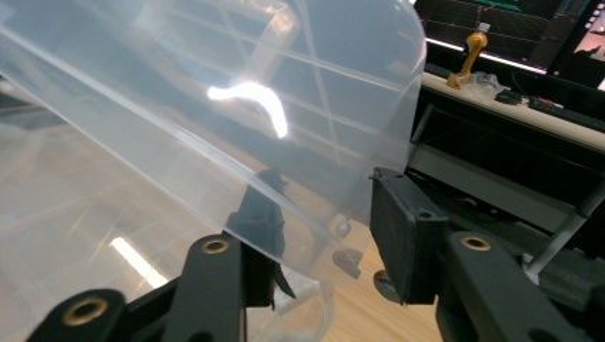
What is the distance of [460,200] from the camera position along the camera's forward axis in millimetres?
1874

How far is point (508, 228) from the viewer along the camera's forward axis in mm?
1749

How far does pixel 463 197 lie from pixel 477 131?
0.453m

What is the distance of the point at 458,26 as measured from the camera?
1287mm

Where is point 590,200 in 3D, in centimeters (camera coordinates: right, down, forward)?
(116.7, 11.9, 124.9)

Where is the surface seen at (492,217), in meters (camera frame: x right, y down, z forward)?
(1.114, 0.271, 1.799)

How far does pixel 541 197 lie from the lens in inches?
53.53

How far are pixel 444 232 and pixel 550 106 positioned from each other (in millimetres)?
1452

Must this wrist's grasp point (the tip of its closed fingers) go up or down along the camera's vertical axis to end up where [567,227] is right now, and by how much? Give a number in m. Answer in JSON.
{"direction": "down", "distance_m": 0.234}

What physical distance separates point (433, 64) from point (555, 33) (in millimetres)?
441

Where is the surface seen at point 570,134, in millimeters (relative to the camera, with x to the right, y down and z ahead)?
(758, -103, 870)

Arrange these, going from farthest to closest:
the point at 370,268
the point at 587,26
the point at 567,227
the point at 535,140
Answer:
the point at 567,227
the point at 587,26
the point at 535,140
the point at 370,268

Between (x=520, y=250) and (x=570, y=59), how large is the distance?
3.118ft

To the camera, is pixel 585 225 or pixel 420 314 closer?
pixel 420 314

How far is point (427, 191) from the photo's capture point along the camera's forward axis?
1907mm

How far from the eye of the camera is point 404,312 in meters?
0.344

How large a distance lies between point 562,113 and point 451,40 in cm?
50.8

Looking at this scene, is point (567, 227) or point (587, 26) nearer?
point (587, 26)

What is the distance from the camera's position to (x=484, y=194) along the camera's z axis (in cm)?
148.1

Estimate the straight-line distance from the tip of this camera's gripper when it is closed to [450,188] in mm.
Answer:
1979

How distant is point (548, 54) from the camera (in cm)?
118.2

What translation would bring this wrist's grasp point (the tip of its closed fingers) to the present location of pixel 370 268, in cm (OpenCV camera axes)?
(7.7, 11.7, 27.7)

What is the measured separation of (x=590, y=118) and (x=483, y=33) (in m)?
0.493

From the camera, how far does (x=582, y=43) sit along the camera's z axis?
3.727 ft

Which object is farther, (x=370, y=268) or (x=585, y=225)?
(x=585, y=225)

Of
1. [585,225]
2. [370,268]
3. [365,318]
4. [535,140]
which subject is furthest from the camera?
[585,225]
